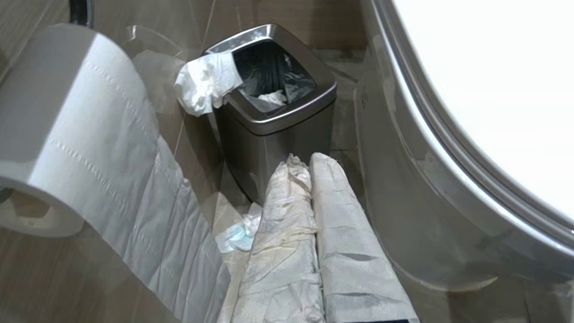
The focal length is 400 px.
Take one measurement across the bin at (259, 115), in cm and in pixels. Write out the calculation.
Real size ≈ 20.9 cm
Endpoints: (217, 125), (335, 98)
Size in the image = √((335 − 217)² + (125 − 98)²) = 121 px
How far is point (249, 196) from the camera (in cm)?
83.5
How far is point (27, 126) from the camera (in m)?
0.163
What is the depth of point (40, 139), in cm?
16.2
